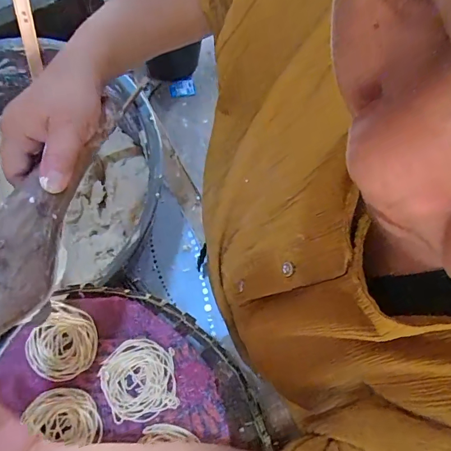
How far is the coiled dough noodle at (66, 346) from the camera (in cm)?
40.1
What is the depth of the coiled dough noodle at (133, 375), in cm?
39.4
